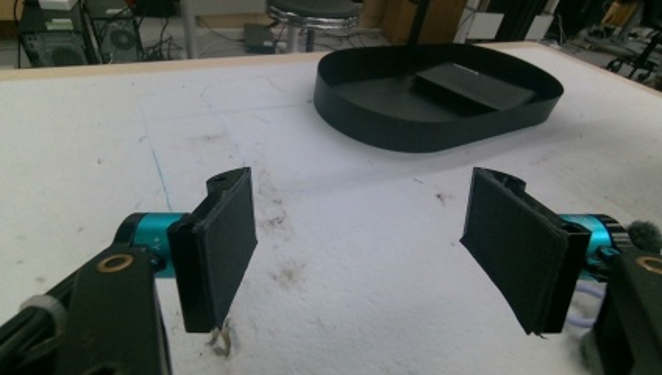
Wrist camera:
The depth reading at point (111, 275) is 6.2cm.
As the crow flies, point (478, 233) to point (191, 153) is 20.5cm.
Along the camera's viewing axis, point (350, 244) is 20.0cm out.
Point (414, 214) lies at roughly 22.7cm from the camera.
